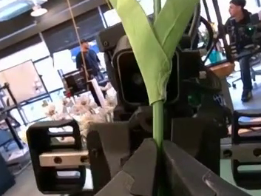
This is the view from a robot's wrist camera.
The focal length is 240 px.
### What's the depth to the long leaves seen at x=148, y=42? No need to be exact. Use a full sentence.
The long leaves seen at x=148, y=42 lies at roughly 11 centimeters from the camera.

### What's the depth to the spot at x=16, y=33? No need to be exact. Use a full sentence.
The spot at x=16, y=33 lies at roughly 491 centimeters from the camera.

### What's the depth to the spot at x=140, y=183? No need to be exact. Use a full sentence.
The spot at x=140, y=183 lies at roughly 7 centimeters from the camera.

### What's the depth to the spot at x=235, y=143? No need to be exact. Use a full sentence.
The spot at x=235, y=143 lies at roughly 16 centimeters from the camera.

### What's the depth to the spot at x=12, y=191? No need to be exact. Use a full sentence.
The spot at x=12, y=191 lies at roughly 310 centimeters from the camera.

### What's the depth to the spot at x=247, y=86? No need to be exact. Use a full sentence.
The spot at x=247, y=86 lies at roughly 341 centimeters from the camera.

